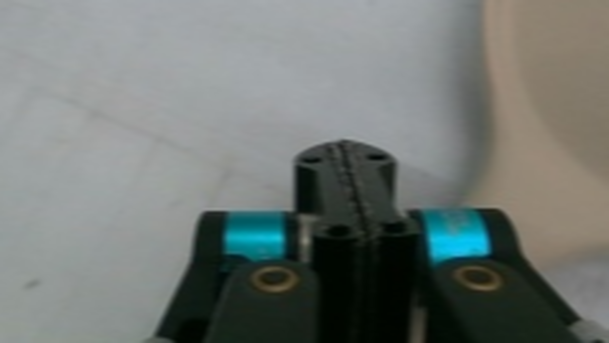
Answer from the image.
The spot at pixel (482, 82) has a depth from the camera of 4.9 in.
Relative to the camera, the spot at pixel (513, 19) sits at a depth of 5.0 in.
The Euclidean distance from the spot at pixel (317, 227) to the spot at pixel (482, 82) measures 2.6 in.
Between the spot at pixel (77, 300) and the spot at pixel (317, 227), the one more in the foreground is the spot at pixel (317, 227).
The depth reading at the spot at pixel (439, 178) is 4.6 in.
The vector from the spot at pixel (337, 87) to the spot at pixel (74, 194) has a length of 2.6 in.
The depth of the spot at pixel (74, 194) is 5.1 in.
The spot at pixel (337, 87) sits 5.1 in from the camera.
